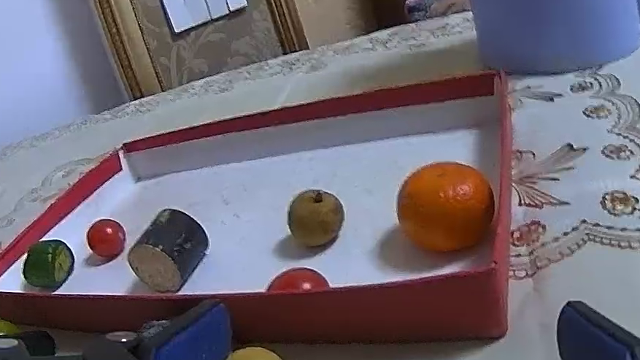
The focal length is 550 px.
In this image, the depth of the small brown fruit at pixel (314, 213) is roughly 0.263 m.
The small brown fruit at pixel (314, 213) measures 0.028 m across.
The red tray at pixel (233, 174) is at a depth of 0.387 m.
